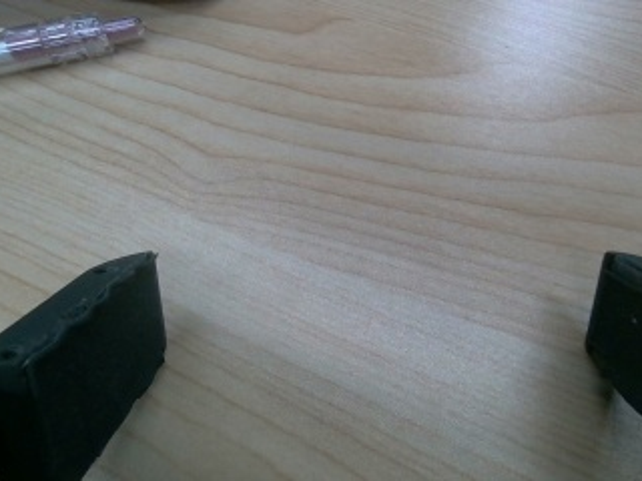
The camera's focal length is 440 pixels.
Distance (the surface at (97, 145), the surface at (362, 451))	10.6 cm
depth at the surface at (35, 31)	13.4 cm
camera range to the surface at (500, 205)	11.1 cm
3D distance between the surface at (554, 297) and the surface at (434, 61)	8.1 cm
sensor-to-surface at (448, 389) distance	9.1 cm
